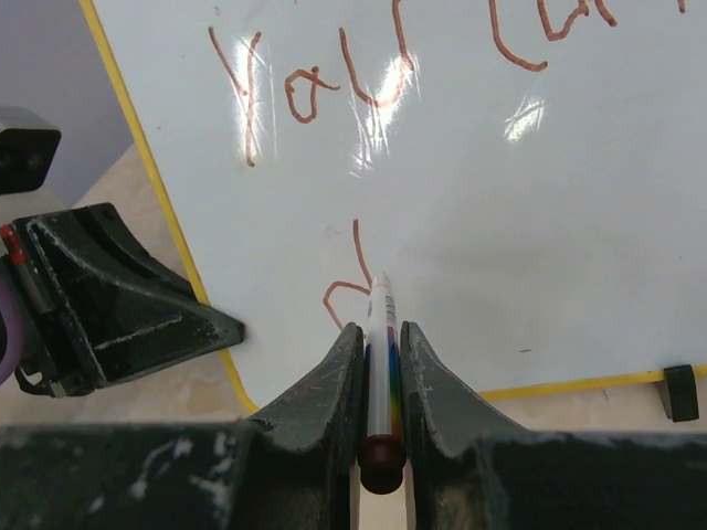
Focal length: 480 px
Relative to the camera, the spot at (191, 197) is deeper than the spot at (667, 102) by 78 mm.
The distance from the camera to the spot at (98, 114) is 621 mm.
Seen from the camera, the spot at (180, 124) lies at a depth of 247 mm.
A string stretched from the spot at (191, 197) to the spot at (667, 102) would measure 228 mm.
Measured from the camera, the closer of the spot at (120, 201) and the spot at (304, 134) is the spot at (304, 134).
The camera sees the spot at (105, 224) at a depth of 297 mm.
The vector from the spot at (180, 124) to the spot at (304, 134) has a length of 65 mm.
